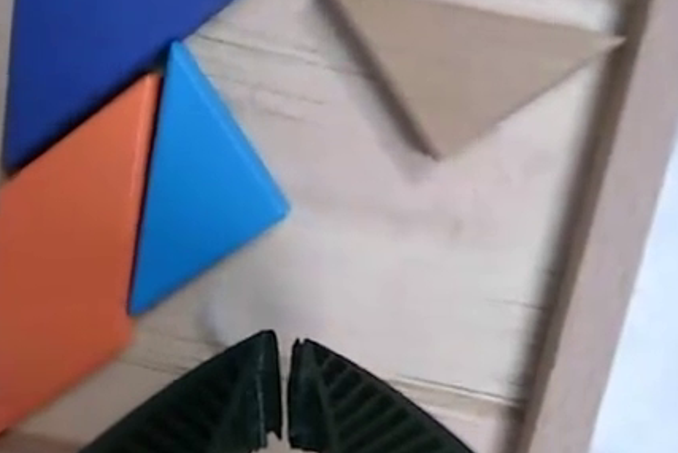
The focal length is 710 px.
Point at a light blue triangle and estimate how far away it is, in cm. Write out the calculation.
Position in the image: (197, 189)
Opposite edges: (147, 177), (282, 198)
Size in the image = √((282 − 147)² + (198 − 177)²) = 137 px
True size ≈ 2.4 cm
Distance = focal length × true size ÷ size in the image = 710 × 2.4 ÷ 137 = 12.4 cm
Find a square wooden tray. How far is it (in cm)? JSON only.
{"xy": [626, 237], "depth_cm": 12.8}
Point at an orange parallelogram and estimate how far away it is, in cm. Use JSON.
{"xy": [64, 271], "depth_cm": 13.3}
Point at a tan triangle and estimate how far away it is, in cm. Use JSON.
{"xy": [459, 53], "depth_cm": 12.4}
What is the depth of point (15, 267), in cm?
13.4
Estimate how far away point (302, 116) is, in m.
0.129
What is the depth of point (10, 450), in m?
0.142
